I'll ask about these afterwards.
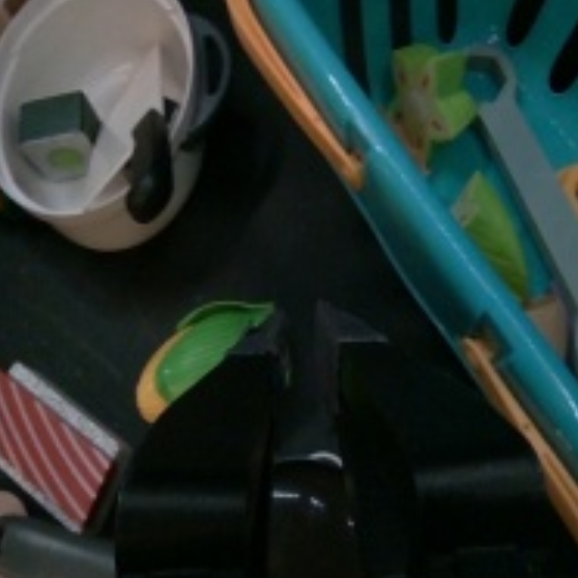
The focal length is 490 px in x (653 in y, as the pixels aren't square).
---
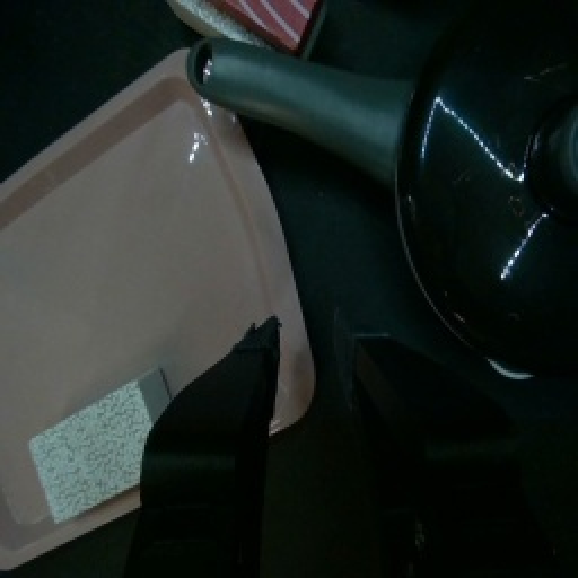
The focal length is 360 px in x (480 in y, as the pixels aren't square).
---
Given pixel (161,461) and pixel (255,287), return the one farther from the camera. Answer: Pixel (255,287) is further.
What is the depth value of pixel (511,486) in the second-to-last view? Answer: Maybe 72 millimeters.
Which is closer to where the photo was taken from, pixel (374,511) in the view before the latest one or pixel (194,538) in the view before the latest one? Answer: That would be pixel (194,538) in the view before the latest one.
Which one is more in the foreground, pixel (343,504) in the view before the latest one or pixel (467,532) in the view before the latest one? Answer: Closer: pixel (467,532) in the view before the latest one
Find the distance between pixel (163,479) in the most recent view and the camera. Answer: It's 70 millimeters away.
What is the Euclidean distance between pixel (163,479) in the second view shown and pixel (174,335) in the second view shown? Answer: About 141 millimeters apart.
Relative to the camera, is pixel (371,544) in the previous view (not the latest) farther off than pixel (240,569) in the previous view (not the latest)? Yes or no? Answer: yes
